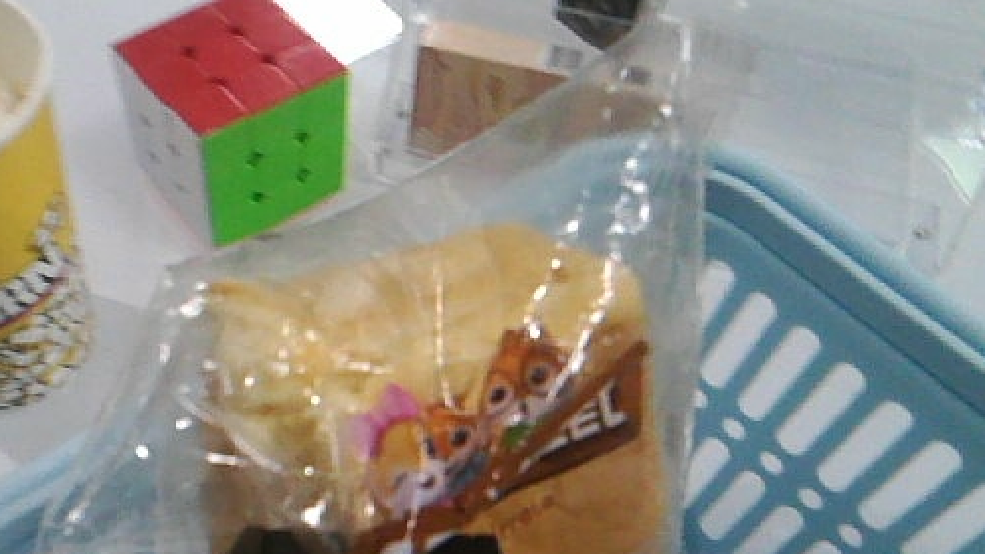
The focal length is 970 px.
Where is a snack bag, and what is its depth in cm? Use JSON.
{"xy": [451, 357], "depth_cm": 11.7}
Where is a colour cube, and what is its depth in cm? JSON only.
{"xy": [236, 99], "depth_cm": 47.8}
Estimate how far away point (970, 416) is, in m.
0.30
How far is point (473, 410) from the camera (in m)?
0.12
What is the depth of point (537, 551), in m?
0.12
